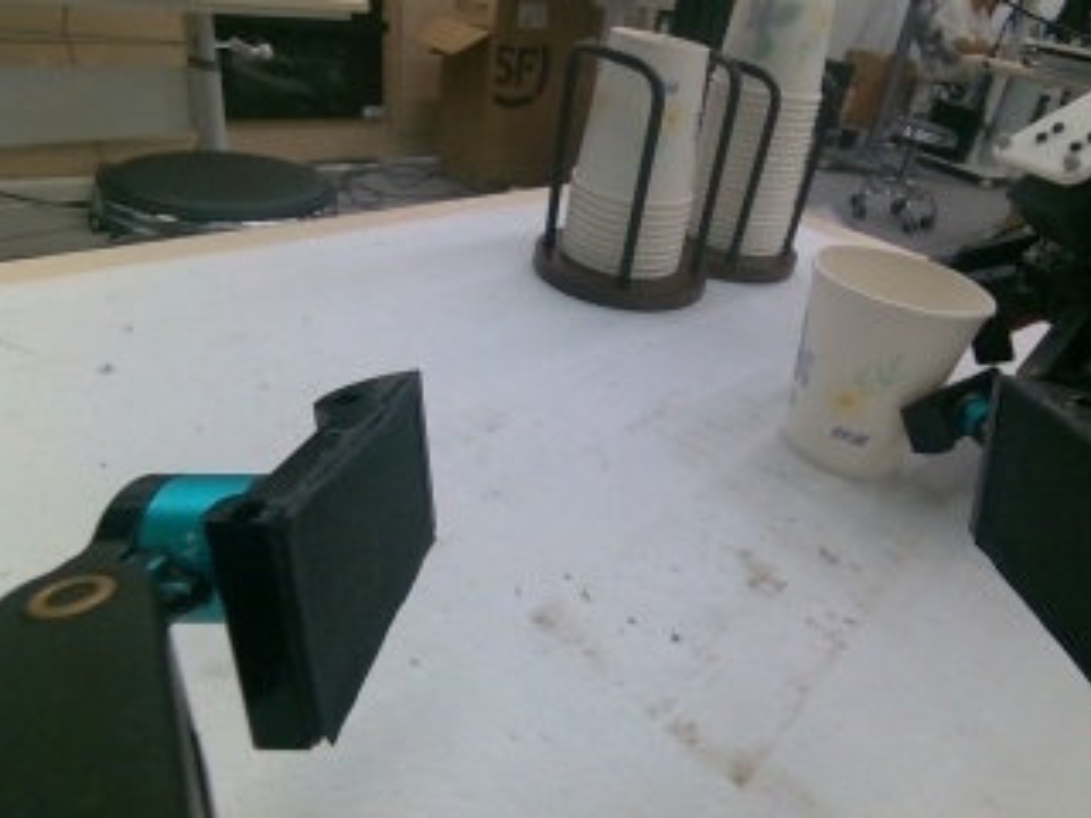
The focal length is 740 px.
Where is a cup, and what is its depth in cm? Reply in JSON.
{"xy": [894, 315], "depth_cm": 27.5}
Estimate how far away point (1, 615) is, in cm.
6.1
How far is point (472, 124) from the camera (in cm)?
260.8
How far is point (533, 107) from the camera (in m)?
2.622
